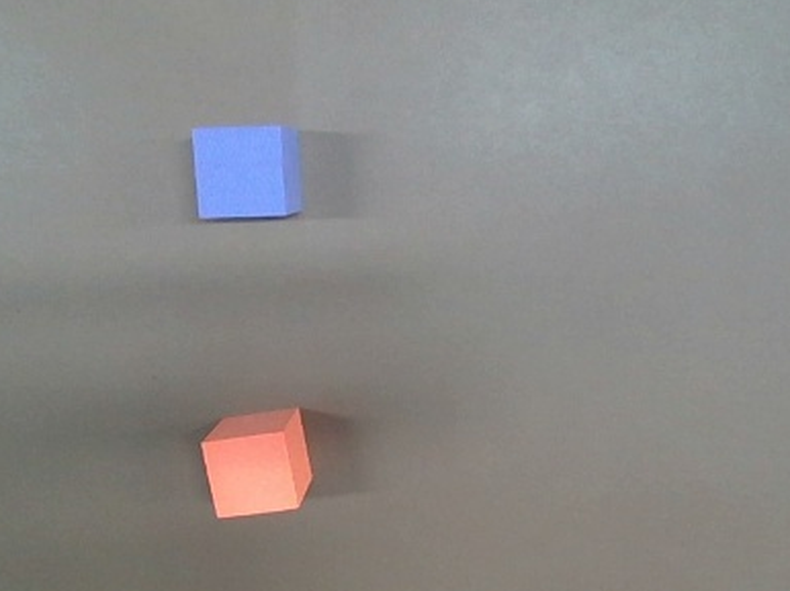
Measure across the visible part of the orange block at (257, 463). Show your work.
Physical span ≈ 7.5 cm
Endpoints: (207, 472), (308, 455)
Span in pixels = sqrt((308 - 207)^2 + (472 - 455)^2) = 102 px
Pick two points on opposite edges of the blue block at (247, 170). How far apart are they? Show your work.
Physical span ≈ 5.9 cm
Endpoints: (246, 128), (249, 218)
Span in pixels = sqrt((249 - 246)^2 + (218 - 128)^2) = 90 px
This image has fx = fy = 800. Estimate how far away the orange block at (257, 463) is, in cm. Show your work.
Depth = focal length * physical span / span in pixels = 800 * 7.5 / 102 = 58.8 cm
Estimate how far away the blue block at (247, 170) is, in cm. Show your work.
Depth = focal length * physical span / span in pixels = 800 * 5.9 / 90 = 52.4 cm
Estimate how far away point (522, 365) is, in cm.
61.1
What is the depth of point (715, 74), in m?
0.561
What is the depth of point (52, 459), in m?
0.639
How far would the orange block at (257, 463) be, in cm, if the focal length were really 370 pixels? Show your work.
Depth = focal length * physical span / span in pixels = 370 * 7.5 / 102 = 27.2 cm
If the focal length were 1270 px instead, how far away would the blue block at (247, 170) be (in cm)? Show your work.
Depth = focal length * physical span / span in pixels = 1270 * 5.9 / 90 = 83.3 cm
